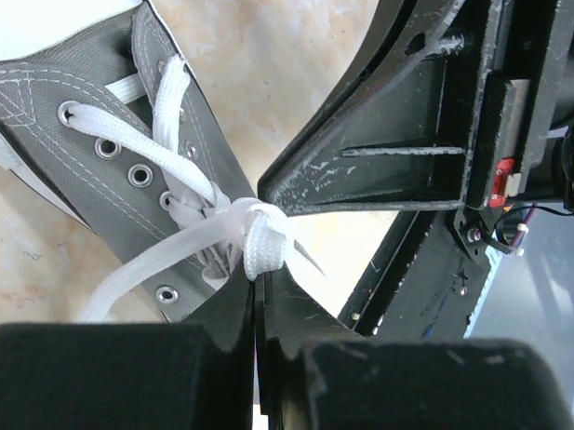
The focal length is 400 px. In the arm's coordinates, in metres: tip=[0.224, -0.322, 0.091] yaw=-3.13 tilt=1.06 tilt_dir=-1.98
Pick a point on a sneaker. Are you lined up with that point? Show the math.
Sneaker: at (62, 73)
Going straight down, the gripper lands at: (175, 249)
Error right in the image ≈ -0.065 m
Error up in the image ≈ 0.063 m
Image right, in the arm's axes = (cos(yaw), sin(yaw)) = (cos(-3.13), sin(-3.13)) = (-1.000, -0.012)
Image up, in the arm's axes = (-sin(yaw), cos(yaw)) = (0.012, -1.000)
Move = error right × image right + error up × image up = -0.065 × (-1.000, -0.012) + 0.063 × (0.012, -1.000) = (0.066, -0.062) m
New position = tip + move = (0.224, -0.322) + (0.066, -0.062) = (0.290, -0.384) m
Distance to move = √(0.066² + (-0.062)²) = 0.091 m
Lined up (within 0.02 m)? 0.091 ≥ 0.02, so no
